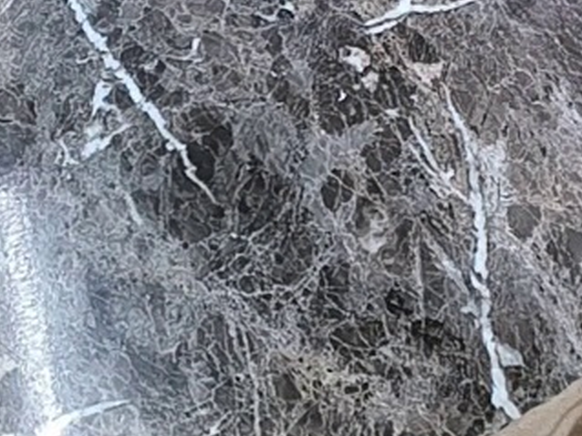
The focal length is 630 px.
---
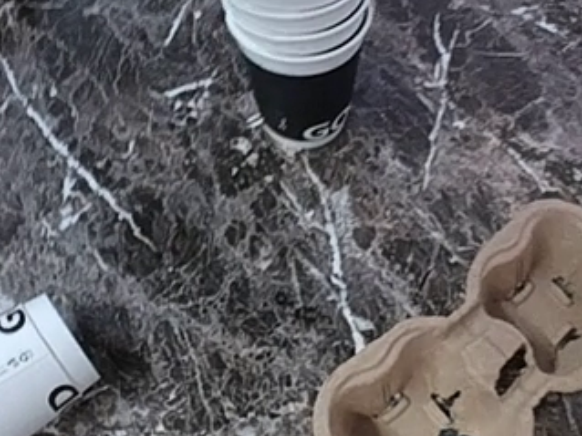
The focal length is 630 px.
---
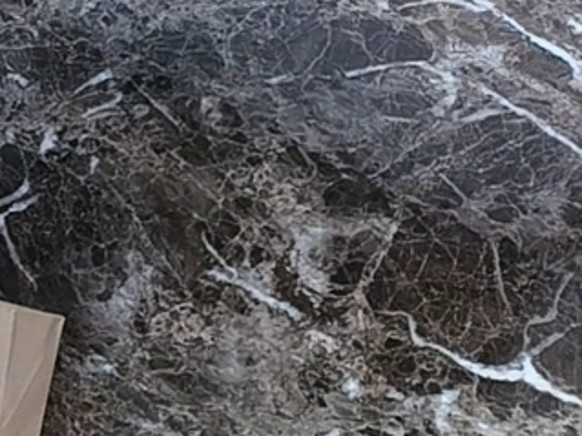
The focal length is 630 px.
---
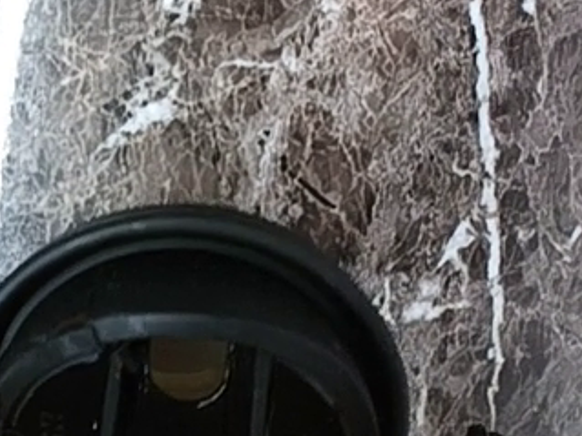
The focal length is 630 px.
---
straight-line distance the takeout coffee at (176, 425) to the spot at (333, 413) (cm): 2.6
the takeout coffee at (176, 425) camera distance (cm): 10.0
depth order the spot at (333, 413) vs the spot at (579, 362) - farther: spot at (579, 362)
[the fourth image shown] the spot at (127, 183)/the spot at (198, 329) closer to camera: spot at (198, 329)
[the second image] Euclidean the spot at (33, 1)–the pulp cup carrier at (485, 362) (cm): 49.8
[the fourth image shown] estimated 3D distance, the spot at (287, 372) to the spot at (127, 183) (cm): 12.8
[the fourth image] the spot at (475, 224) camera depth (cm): 23.4
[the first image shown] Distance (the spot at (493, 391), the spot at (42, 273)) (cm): 20.6
